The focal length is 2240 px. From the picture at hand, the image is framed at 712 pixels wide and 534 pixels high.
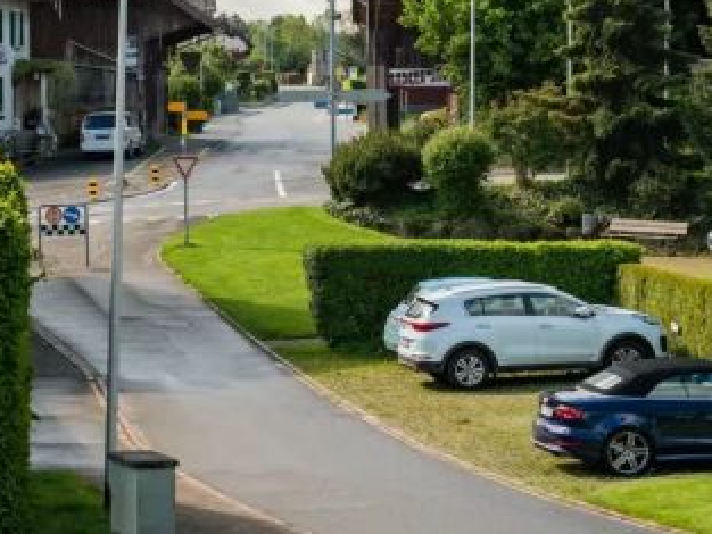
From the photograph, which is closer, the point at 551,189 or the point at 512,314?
the point at 512,314

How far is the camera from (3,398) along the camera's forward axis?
22.7m

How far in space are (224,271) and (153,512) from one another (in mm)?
24218

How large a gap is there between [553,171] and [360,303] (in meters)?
20.9

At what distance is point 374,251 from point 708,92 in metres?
14.0

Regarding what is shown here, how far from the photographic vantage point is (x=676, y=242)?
52607 mm

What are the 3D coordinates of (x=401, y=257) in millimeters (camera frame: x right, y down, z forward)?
(799, -163, 39736)

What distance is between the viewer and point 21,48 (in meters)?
75.9

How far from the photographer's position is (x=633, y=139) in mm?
55596

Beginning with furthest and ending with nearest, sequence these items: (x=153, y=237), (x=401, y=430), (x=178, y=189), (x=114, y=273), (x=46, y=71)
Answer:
(x=46, y=71)
(x=178, y=189)
(x=153, y=237)
(x=401, y=430)
(x=114, y=273)

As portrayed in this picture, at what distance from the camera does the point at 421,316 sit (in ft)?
117

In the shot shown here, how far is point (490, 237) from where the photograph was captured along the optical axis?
2046 inches

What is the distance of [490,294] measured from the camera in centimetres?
3599

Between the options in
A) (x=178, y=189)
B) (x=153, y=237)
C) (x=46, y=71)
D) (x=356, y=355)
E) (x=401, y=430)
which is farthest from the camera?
(x=46, y=71)

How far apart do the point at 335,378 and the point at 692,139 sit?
2161cm

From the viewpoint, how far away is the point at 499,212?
53.2 metres

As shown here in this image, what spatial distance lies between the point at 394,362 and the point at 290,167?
31.9 m

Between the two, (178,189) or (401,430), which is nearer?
(401,430)

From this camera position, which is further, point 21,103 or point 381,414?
point 21,103

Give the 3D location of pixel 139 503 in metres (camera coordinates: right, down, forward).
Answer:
(-2.14, 2.34, 22.20)

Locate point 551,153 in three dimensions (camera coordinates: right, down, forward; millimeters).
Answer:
(4853, -2832, 56027)

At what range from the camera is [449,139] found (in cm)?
5210

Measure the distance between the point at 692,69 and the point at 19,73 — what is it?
90.4ft
